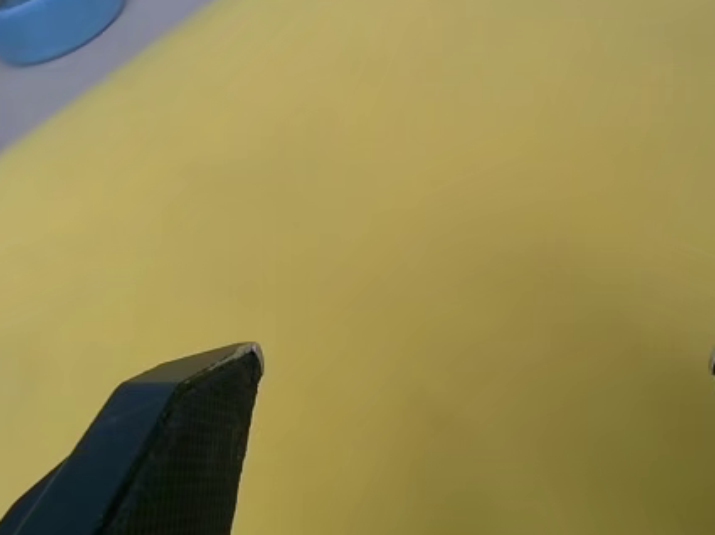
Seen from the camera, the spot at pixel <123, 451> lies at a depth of 6.5 cm.
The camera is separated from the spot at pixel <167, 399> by 7.2 cm.
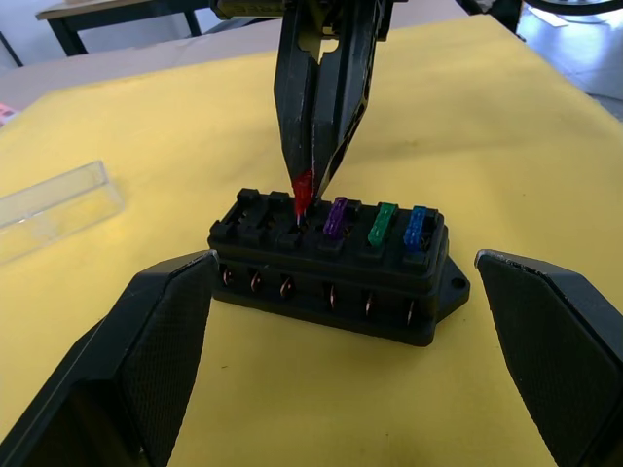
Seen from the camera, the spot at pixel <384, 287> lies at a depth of 13.1 cm.
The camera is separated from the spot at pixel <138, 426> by 6.1 cm.
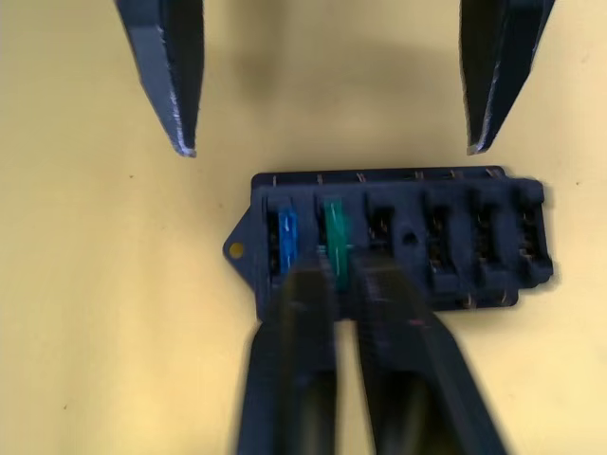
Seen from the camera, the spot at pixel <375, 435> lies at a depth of 6.8 cm.
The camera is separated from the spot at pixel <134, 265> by 11.9 cm.
